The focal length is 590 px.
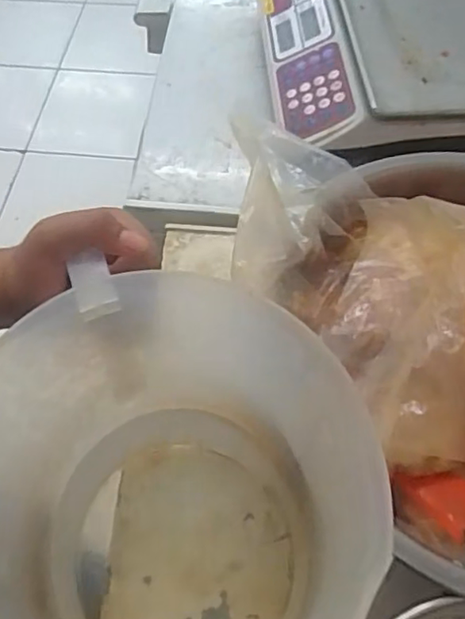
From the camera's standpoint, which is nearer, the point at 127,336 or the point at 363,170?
the point at 127,336

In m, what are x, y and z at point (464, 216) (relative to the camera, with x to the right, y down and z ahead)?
(0.163, -0.069, 0.430)

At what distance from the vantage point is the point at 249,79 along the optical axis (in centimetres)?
73.2

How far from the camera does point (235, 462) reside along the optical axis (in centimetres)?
50.5

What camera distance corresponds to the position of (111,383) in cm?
39.8

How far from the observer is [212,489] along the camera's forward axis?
1.636ft

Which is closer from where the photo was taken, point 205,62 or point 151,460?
point 151,460

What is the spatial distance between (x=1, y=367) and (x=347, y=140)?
436 mm

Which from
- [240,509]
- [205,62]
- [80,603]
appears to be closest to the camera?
[80,603]

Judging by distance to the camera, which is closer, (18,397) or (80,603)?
(18,397)

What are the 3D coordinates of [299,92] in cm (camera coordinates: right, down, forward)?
(7.5, -24.7, 64.7)

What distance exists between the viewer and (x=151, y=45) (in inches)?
32.86

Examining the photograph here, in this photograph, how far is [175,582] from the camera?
47.1cm

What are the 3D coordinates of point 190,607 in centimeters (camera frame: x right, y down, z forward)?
(-3.4, 21.0, 46.5)

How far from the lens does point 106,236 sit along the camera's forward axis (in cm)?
33.1

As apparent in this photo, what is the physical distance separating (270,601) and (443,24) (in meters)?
0.58

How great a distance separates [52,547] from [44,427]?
0.09 m

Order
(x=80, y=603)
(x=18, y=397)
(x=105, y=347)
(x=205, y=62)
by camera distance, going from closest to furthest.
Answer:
(x=18, y=397)
(x=105, y=347)
(x=80, y=603)
(x=205, y=62)

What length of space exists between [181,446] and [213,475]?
0.03m

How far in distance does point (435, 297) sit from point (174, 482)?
24.9cm

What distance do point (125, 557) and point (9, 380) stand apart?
227 mm

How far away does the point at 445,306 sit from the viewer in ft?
1.37

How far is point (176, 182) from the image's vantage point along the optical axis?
672mm
